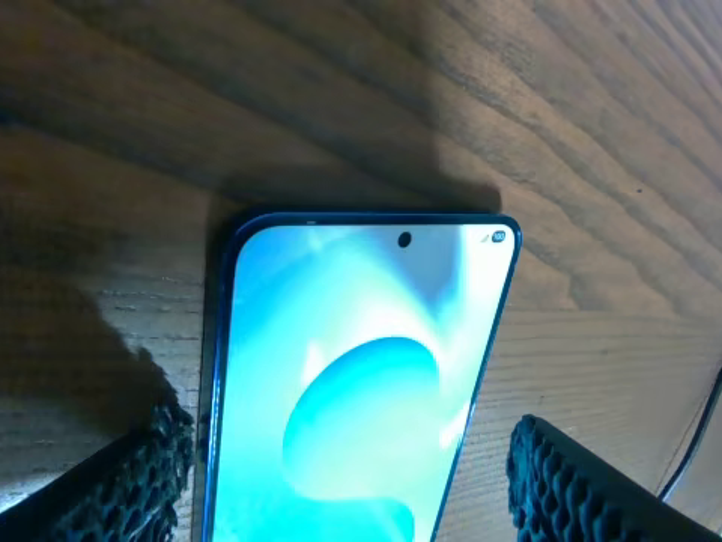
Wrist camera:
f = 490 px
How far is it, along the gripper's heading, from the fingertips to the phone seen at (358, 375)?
1.6 centimeters
